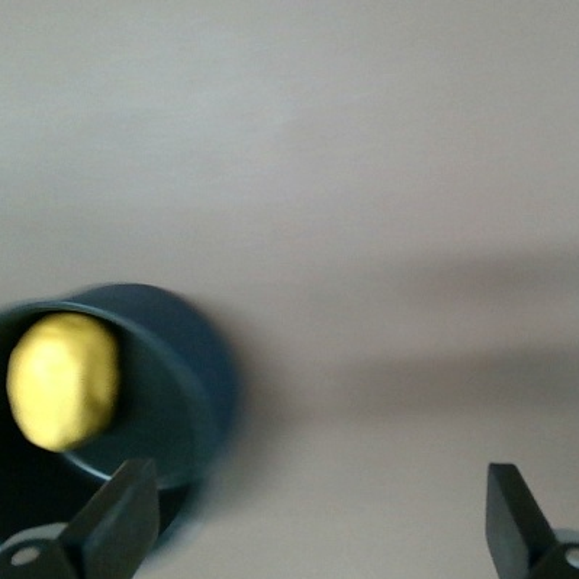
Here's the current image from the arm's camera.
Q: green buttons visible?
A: no
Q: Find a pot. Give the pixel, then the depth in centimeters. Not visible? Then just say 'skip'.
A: (157,412), 38.7 centimeters
